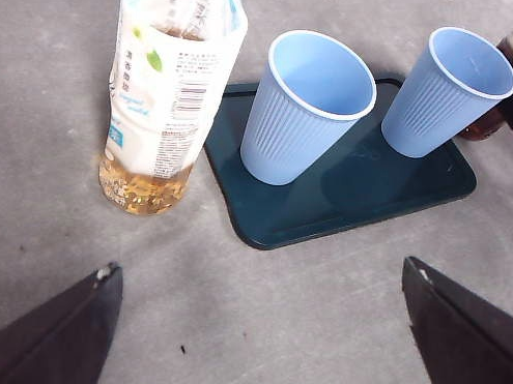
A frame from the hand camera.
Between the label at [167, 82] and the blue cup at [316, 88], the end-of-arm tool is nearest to the label.
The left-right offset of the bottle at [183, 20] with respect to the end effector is 38 mm left.
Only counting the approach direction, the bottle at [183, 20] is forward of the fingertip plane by 122 mm.
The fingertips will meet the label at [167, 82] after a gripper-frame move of 48 mm left, 27 mm up and 125 mm forward.
